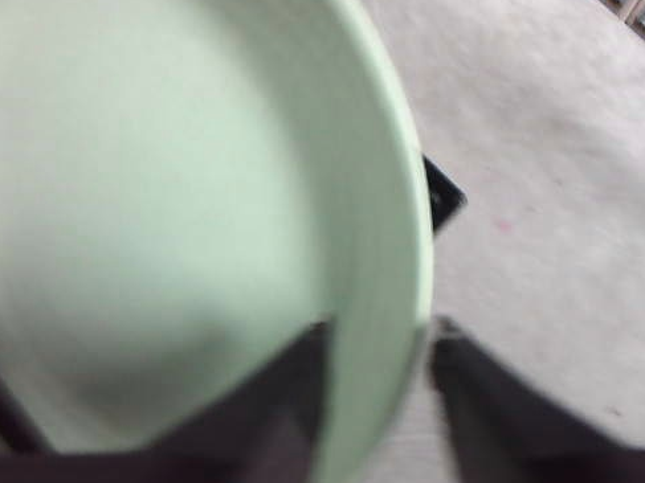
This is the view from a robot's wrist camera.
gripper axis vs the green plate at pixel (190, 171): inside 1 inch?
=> Nope
